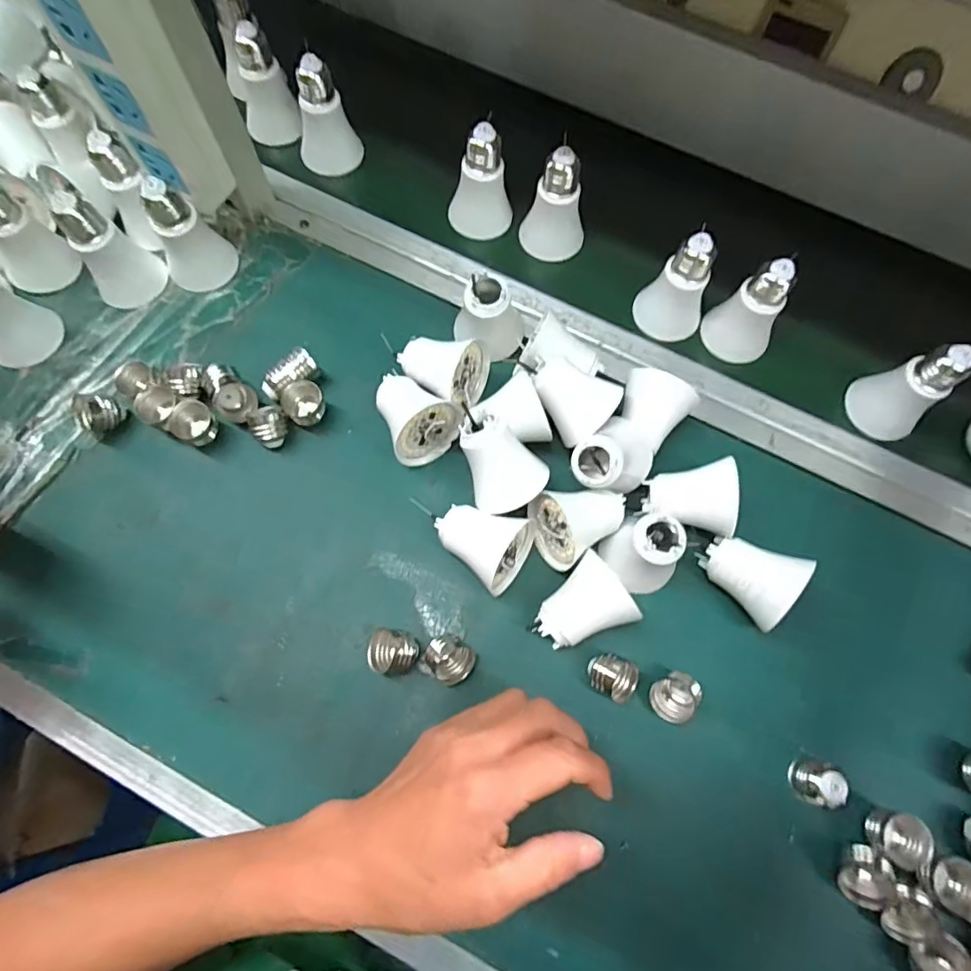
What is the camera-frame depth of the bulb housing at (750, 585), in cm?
33.1
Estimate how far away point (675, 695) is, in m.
0.314
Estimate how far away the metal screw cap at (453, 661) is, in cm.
32.4
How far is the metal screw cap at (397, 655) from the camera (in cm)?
32.3
